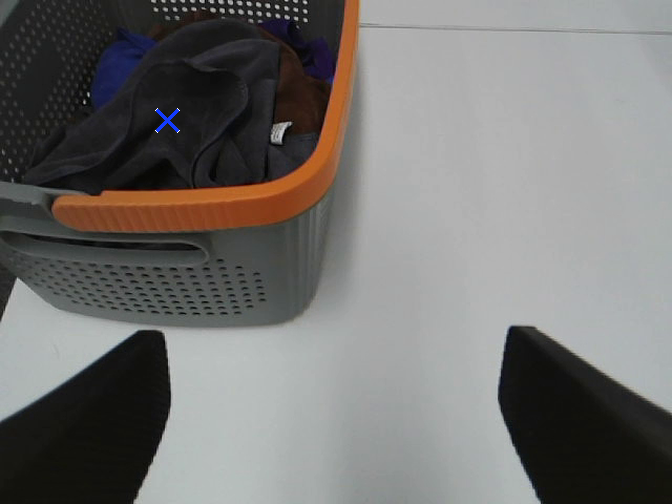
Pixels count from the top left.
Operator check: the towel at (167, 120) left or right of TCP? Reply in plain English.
Left for the towel at (167, 120).
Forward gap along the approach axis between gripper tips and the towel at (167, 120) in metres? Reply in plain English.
Roughly 0.341 m.
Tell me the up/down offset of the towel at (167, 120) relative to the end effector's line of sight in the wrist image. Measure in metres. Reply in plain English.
Should be 0.003 m up.
